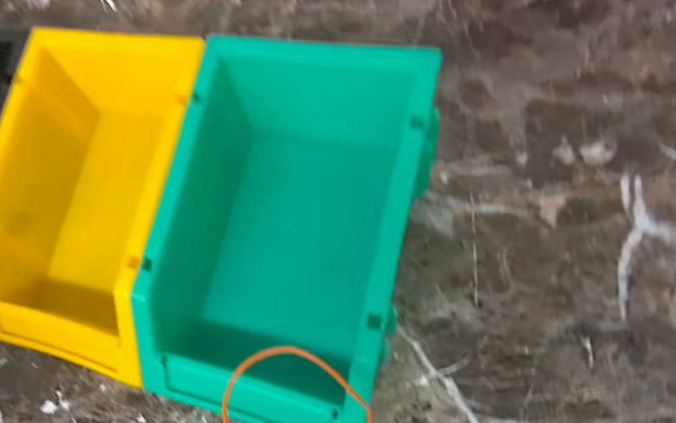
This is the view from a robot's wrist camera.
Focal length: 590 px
**What is the depth value of the green bin at column 322, row 55?**
31cm

**Which is closest to the camera between the point at column 560, row 180 and the point at column 155, row 338?**
the point at column 155, row 338

**What depth does the camera see the point at column 33, row 109 at?**
34cm

**If I'm looking through this camera, how far away is the point at column 203, row 197?**
32cm

**How much distance lies between the green bin at column 322, row 55 and the point at column 561, row 274, point to point?**
16cm

**How far away does the point at column 643, row 293 sit from the point where this was shot?**
33cm

**How far are the point at column 643, row 293 and the point at column 560, row 180 from each other?**
7cm

**depth of the point at column 561, row 274**
34cm

